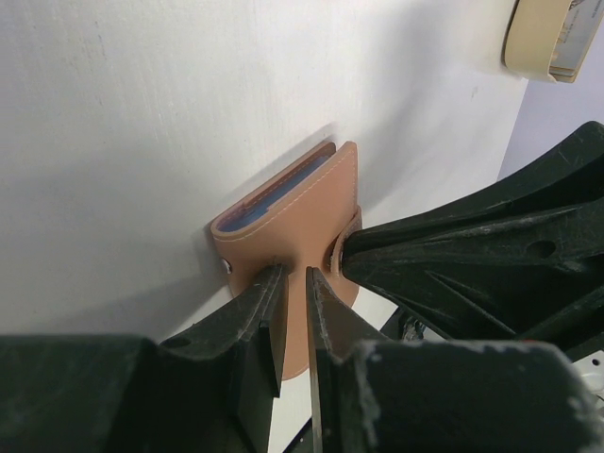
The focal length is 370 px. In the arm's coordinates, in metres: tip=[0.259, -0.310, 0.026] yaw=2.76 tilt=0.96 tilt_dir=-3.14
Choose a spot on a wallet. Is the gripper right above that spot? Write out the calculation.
Wallet: at (294, 222)
Where the gripper would land: (286, 266)
Error right in the picture ≈ 0.005 m
Error up in the picture ≈ 0.019 m
Picture right, in the arm's axes = (cos(yaw), sin(yaw)) = (cos(2.76), sin(2.76)) = (-0.928, 0.372)
Picture up, in the arm's axes = (-sin(yaw), cos(yaw)) = (-0.372, -0.928)
Move = error right × picture right + error up × picture up = 0.005 × (-0.928, 0.372) + 0.019 × (-0.372, -0.928) = (-0.012, -0.016) m
Goal = tip + move = (0.259, -0.310) + (-0.012, -0.016) = (0.247, -0.326) m
Length of the move = √((-0.012)² + (-0.016)²) = 0.02000 m
Lined up (within 0.02 m)? 0.02000 ≥ 0.02, so no
